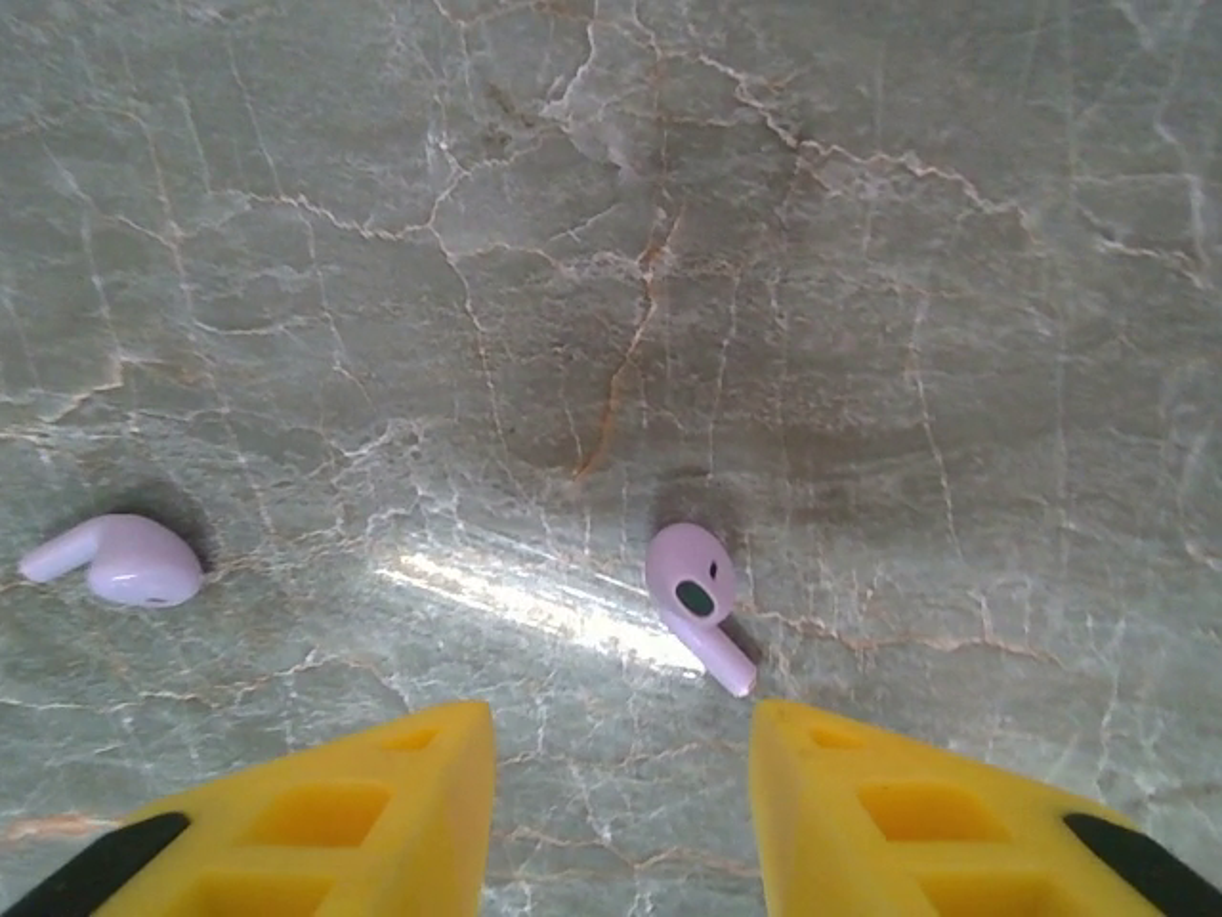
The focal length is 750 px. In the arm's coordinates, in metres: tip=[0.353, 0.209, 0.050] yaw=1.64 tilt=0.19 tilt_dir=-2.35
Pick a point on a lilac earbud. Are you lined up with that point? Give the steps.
Lilac earbud: at (690, 572)
Going straight down, the gripper lands at: (646, 605)
Gap right in the picture ~ 0.008 m
Gap up in the picture ~ 0.008 m
Picture right, in the arm's axes = (cos(yaw), sin(yaw)) = (cos(1.64), sin(1.64)) = (-0.069, 0.998)
Picture up, in the arm's axes = (-sin(yaw), cos(yaw)) = (-0.998, -0.069)
Move = gap right * picture right + gap up * picture up = 0.008 * (-0.069, 0.998) + 0.008 * (-0.998, -0.069) = (-0.009, 0.007) m
Goal = tip + move = (0.353, 0.209) + (-0.009, 0.007) = (0.344, 0.216) m
Distance to move = sqrt((-0.009)**2 + 0.007**2) = 0.011 m
Lined up (within 0.02 m)? 0.011 < 0.02, so yes
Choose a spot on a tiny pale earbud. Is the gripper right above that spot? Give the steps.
Tiny pale earbud: at (142, 564)
Going straight down, the gripper lands at: (646, 605)
Gap right in the picture ~ -0.081 m
Gap up in the picture ~ 0.009 m
Picture right, in the arm's axes = (cos(yaw), sin(yaw)) = (cos(1.64), sin(1.64)) = (-0.069, 0.998)
Picture up, in the arm's axes = (-sin(yaw), cos(yaw)) = (-0.998, -0.069)
Move = gap right * picture right + gap up * picture up = -0.081 * (-0.069, 0.998) + 0.009 * (-0.998, -0.069) = (-0.003, -0.081) m
Goal = tip + move = (0.353, 0.209) + (-0.003, -0.081) = (0.350, 0.128) m
Distance to move = sqrt((-0.003)**2 + (-0.081)**2) = 0.081 m
Lined up (within 0.02 m)? 0.081 >= 0.02, so no
